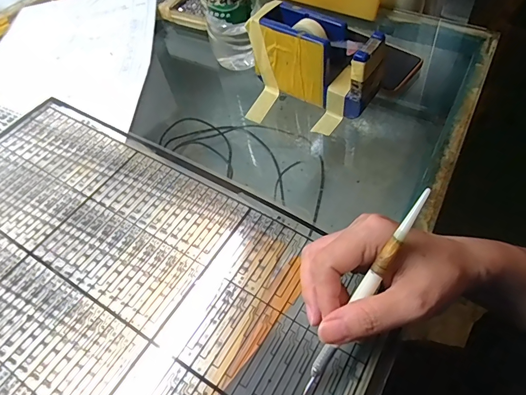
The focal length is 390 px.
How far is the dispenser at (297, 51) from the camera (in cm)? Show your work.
Endpoints: (302, 7), (303, 101)
Physical span: about 9.9 cm
Span in pixels = sqrt((303 - 302)^2 + (101 - 7)^2) = 94 px
Distance = focal length * physical span / span in pixels = 390 * 9.9 / 94 = 41.1 cm
